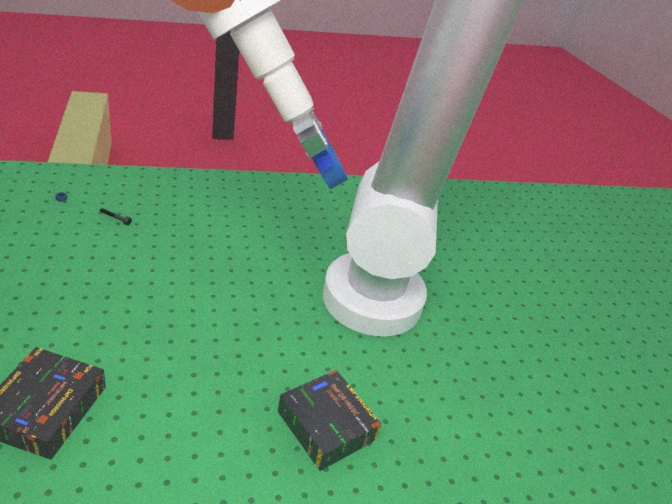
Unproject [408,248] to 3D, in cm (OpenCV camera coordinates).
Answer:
(7.6, -0.4, 62.7)

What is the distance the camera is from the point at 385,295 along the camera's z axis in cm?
69.1

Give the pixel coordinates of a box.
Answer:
[46,401]

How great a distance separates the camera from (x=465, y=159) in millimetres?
2828

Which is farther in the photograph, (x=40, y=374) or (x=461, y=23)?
(x=40, y=374)

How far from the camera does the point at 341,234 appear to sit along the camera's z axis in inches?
33.39

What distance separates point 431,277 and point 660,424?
31.4cm

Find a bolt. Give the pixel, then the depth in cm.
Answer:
[124,220], 77.9 cm

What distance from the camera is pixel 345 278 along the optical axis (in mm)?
719

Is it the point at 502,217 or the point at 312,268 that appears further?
the point at 502,217

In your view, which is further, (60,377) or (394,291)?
(394,291)

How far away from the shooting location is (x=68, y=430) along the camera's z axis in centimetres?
53.1

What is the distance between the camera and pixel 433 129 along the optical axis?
0.562m

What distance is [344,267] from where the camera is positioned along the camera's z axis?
73.5 cm

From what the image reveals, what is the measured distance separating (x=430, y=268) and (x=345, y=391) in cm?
28.2

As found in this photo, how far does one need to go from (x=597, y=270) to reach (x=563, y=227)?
0.355 feet

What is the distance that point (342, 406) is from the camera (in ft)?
1.892

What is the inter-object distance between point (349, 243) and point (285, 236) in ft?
0.679

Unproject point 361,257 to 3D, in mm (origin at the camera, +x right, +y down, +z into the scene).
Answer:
(28, 6, 643)
